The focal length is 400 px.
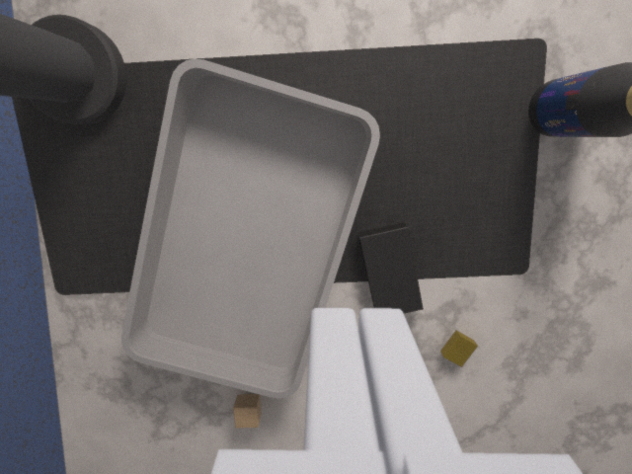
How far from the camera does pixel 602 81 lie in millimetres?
283

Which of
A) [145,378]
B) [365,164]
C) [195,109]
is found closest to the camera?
[365,164]

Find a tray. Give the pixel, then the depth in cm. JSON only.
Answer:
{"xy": [244, 226], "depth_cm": 40.1}

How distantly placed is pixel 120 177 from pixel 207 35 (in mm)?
158

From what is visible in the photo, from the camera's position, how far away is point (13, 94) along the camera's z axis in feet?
0.930

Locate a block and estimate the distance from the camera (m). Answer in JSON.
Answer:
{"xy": [458, 349], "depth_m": 0.420}

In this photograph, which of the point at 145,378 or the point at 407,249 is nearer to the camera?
the point at 407,249

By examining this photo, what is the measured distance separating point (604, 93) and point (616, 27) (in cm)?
13.1

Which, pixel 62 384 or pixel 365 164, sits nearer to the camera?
pixel 365 164

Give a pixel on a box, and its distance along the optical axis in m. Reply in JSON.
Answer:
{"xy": [391, 268], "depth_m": 0.391}

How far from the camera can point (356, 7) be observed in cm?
35.4

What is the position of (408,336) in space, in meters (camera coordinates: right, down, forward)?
(0.021, 0.023, 0.092)

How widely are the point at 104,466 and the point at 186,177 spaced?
367 mm

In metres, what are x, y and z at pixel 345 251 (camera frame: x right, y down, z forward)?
(0.030, 0.015, 0.409)

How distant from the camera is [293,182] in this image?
0.390 m

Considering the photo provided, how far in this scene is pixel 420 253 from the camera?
1.340 ft

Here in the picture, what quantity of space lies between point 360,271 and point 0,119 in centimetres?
107.4

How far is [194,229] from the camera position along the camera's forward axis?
403 mm

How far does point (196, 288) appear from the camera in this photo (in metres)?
0.418

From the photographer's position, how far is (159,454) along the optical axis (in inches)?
18.67

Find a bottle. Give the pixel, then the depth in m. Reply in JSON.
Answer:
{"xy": [585, 104], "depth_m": 0.293}
